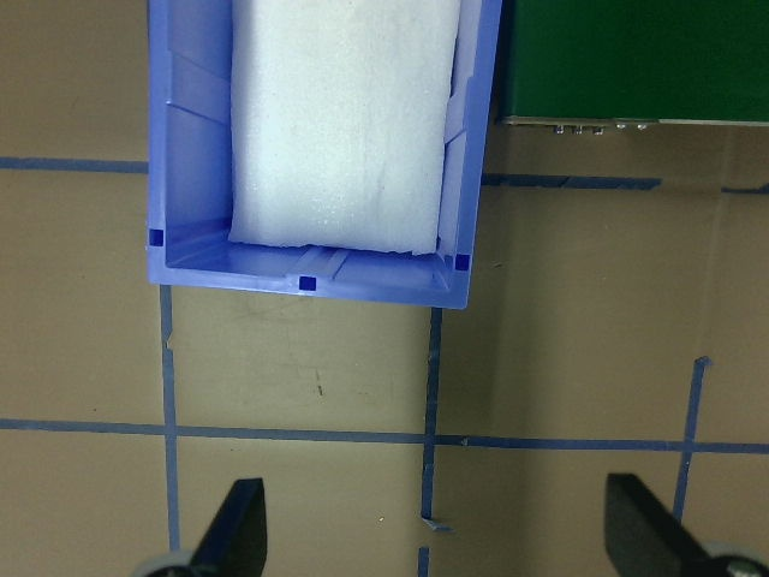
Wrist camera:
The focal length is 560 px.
- I need the distance from the fingertips to the blue bin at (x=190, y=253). Give it in millimetres.
- 279 millimeters.
